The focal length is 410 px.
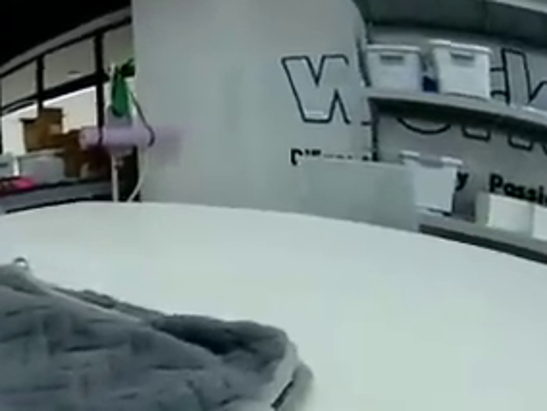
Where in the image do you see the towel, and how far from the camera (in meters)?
[76,392], 0.145 meters

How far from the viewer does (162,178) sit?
2.89m

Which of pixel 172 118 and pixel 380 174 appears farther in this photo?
pixel 172 118

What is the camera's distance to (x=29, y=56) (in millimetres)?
4223

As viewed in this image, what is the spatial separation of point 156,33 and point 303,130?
128.7 cm

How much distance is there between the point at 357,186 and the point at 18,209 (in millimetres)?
1965

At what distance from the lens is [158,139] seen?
112.85 inches

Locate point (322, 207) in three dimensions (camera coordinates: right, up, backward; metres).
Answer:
(0.166, -0.002, -1.368)

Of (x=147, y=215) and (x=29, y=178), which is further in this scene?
(x=29, y=178)

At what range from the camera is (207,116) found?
9.151 ft

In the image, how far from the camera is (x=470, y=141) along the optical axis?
2.28 metres

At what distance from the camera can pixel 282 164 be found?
8.885ft

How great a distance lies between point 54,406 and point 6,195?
246.8 centimetres

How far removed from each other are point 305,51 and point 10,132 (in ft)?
13.60

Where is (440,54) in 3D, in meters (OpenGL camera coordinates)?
(0.804, 0.725, -1.683)

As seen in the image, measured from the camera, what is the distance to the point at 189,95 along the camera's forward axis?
2.80 meters

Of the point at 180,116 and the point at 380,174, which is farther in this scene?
the point at 180,116

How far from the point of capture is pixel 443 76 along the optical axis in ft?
5.55
